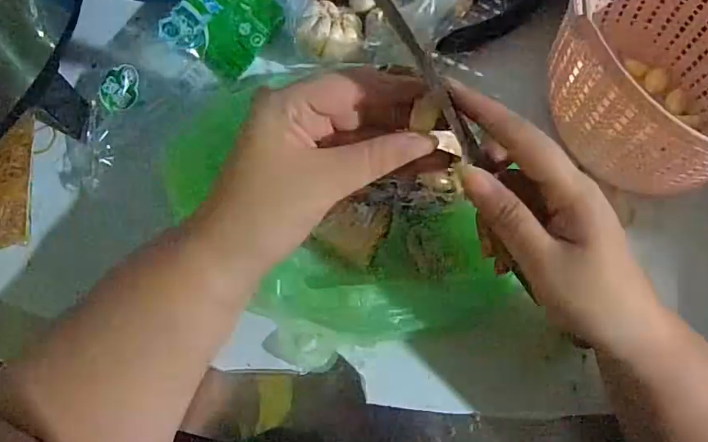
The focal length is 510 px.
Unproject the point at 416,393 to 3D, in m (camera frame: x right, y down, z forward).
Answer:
(0.035, 0.108, 0.303)

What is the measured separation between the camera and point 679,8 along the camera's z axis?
1.060 ft

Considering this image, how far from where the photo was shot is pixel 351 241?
31.1 centimetres

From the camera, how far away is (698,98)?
1.151ft

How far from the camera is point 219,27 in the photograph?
362 millimetres

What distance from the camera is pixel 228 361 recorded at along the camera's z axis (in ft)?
1.061

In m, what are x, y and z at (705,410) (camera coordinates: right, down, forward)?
(0.178, 0.106, 0.205)

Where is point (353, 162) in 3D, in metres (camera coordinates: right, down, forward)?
(-0.001, -0.027, 0.236)

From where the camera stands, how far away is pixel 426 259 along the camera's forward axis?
320mm

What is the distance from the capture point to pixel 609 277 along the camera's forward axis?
0.215 meters

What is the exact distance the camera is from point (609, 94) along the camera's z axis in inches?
10.14

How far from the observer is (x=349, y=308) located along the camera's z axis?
0.960ft
